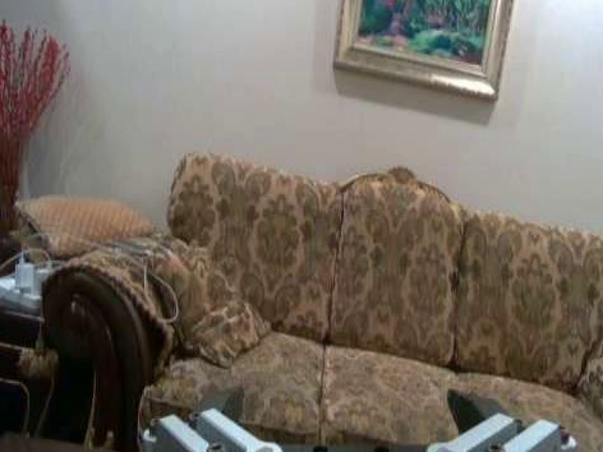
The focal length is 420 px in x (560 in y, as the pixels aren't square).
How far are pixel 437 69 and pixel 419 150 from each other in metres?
0.305

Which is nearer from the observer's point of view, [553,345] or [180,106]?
[553,345]

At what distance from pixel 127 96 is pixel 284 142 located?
0.820m

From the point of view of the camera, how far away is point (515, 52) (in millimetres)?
2056

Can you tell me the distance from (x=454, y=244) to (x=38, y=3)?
7.276 ft

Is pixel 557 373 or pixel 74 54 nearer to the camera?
pixel 557 373

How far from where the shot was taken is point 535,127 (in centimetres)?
207.0

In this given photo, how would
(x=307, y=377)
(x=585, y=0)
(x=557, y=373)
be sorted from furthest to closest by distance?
(x=585, y=0) → (x=557, y=373) → (x=307, y=377)

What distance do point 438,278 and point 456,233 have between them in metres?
0.181

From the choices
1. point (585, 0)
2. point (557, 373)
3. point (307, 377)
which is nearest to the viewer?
point (307, 377)

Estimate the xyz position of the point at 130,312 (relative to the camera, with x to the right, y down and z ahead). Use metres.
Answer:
(-0.519, 0.199, 1.282)

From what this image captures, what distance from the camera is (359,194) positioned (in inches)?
74.45

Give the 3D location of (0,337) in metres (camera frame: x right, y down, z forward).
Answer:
(-0.993, 0.279, 1.395)

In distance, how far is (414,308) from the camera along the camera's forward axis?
70.68 inches

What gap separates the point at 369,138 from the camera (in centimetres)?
212.9

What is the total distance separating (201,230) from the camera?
1850 mm

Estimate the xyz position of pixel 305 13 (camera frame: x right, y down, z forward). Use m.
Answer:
(0.027, -0.787, 2.111)

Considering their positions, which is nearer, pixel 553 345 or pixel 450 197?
pixel 553 345

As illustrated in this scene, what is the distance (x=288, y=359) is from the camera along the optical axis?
1.525m

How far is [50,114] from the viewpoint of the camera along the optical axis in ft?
7.285

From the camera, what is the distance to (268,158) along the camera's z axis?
216.4 cm

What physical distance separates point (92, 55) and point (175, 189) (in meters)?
0.790

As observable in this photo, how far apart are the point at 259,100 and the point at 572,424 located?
1699mm
